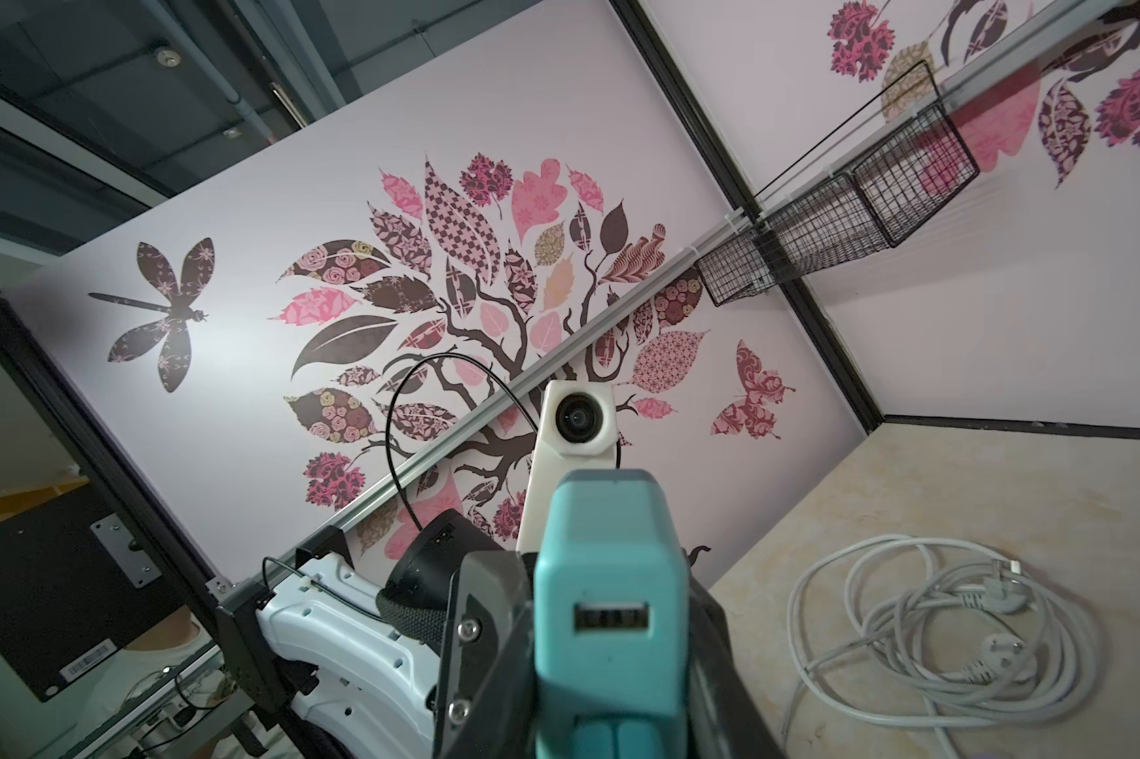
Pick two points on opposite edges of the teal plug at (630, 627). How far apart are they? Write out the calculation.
Actual size ≈ 2.5 cm
Endpoints: (534, 627), (688, 627)
Size in pixels = 688 − 534 = 154 px
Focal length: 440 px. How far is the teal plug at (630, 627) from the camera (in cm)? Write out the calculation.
Depth = focal length × actual size / size in pixels = 440 × 2.5 / 154 = 7.1 cm
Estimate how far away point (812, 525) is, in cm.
69.3
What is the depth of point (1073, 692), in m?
0.336
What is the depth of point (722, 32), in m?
0.691
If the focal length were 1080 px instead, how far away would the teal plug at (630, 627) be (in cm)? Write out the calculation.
Depth = focal length × actual size / size in pixels = 1080 × 2.5 / 154 = 17.5 cm
